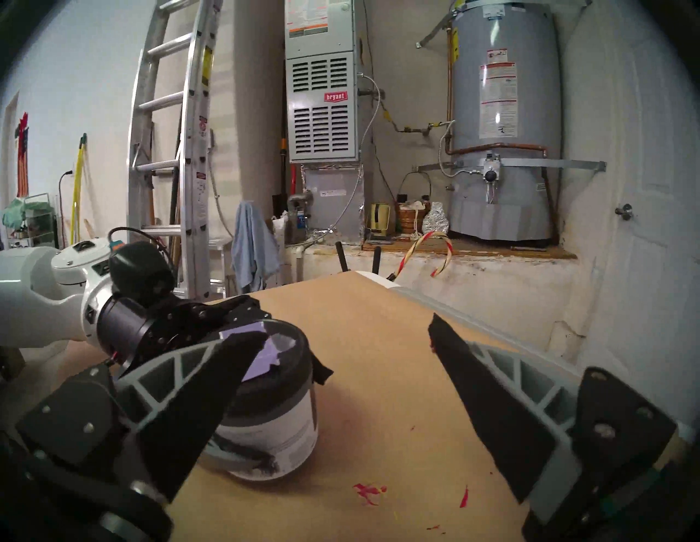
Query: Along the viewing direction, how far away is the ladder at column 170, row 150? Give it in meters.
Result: The ladder at column 170, row 150 sits about 1.383 meters away.
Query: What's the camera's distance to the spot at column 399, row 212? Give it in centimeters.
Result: 160.2 centimeters.
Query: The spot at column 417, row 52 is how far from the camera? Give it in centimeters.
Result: The spot at column 417, row 52 sits about 166.9 centimeters away.
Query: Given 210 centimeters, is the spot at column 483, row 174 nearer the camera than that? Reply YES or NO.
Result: YES
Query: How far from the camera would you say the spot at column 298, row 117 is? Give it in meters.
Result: 1.269 meters from the camera.
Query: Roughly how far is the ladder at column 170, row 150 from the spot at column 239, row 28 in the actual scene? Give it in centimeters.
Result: approx 77.3 centimeters
